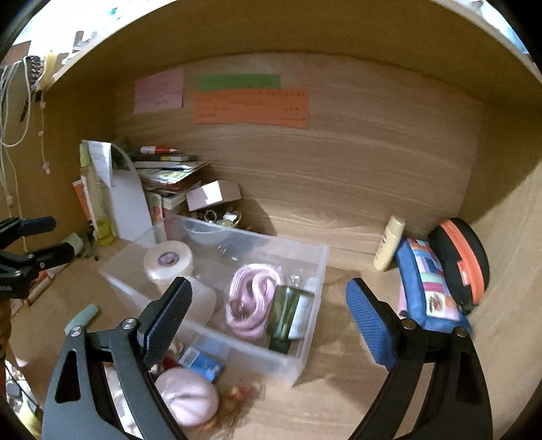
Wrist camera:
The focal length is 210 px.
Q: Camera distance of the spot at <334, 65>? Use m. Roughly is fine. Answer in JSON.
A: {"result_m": 0.24}
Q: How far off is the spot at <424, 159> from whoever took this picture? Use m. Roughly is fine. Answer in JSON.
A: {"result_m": 0.26}
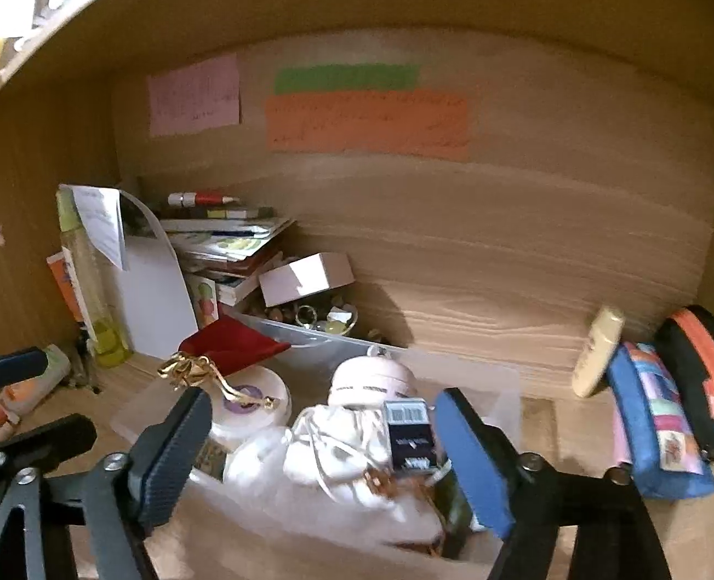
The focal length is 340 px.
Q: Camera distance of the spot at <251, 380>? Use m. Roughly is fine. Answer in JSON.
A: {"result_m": 0.23}
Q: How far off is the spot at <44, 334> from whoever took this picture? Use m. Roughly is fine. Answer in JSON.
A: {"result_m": 0.29}
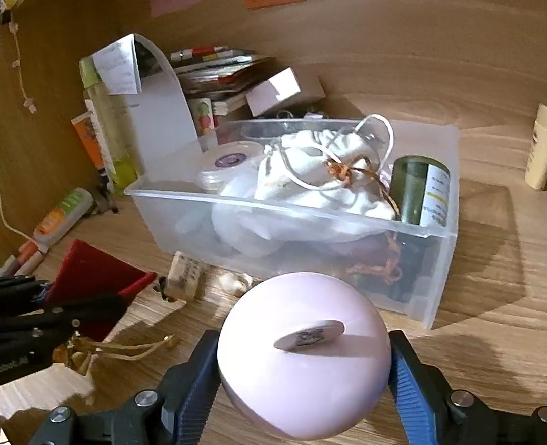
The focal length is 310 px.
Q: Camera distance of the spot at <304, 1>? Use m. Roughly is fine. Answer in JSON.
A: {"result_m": 0.32}
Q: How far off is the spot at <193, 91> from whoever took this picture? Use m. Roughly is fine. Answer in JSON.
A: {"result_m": 0.34}
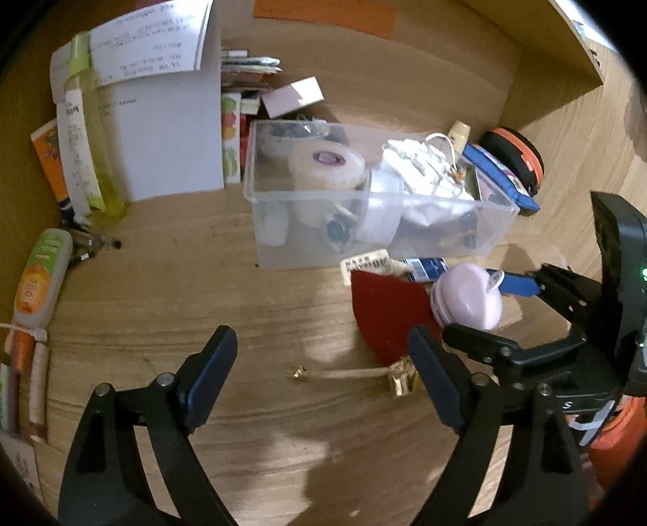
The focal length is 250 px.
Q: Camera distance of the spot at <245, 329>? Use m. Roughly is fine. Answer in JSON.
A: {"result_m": 0.16}
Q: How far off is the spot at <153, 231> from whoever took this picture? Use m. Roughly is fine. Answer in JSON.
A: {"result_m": 0.20}
